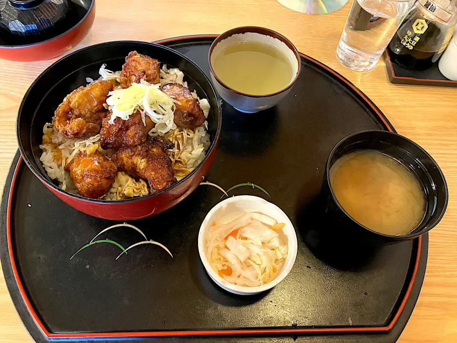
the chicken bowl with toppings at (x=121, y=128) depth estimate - 398 millimetres
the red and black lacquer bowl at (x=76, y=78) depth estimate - 437 millimetres
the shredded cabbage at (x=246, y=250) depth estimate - 392 millimetres
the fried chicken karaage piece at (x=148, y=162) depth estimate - 395 millimetres
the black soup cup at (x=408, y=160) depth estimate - 423 millimetres
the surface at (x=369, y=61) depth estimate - 535 millimetres
